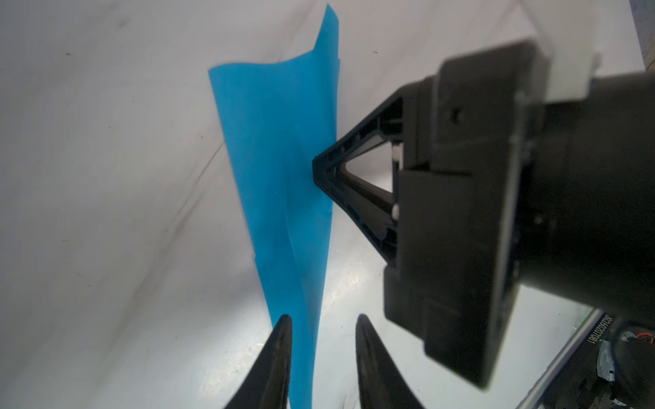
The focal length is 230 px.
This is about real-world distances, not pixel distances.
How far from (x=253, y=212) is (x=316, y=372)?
102 mm

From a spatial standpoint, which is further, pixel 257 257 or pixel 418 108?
pixel 257 257

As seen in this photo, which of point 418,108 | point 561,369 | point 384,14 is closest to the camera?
point 418,108

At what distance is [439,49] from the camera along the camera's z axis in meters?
0.18

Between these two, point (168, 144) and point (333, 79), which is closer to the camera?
point (168, 144)

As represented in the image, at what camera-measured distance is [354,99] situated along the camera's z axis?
0.506ft

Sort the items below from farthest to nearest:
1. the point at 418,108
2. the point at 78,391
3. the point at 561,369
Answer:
1. the point at 561,369
2. the point at 78,391
3. the point at 418,108

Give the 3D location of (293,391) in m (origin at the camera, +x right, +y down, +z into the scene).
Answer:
(-0.019, 0.109, 0.140)

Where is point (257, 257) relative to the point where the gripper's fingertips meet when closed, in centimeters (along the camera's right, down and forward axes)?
(-3.8, -1.9, 3.9)

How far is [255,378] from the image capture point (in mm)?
63

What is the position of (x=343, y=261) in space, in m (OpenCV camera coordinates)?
(0.013, 0.038, 0.151)

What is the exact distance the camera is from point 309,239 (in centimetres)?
14.4

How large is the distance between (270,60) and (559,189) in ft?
0.47

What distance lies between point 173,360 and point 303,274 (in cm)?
7.8

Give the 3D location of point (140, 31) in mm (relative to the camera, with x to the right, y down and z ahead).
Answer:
(-93, -79, 115)

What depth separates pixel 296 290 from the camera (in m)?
0.14

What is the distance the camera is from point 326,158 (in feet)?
0.41

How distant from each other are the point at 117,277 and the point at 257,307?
0.228ft

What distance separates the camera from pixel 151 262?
11.6 cm

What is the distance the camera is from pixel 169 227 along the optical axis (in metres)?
0.12

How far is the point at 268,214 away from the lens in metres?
0.14

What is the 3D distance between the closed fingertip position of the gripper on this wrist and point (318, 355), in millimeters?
66

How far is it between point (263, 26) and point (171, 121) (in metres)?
0.07

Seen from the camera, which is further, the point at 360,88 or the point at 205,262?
the point at 360,88

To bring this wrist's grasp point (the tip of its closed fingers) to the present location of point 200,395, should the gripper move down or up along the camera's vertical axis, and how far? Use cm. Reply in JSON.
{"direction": "down", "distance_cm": 4.8}

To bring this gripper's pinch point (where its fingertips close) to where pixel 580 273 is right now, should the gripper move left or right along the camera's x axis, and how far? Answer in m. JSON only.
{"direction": "right", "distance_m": 0.057}
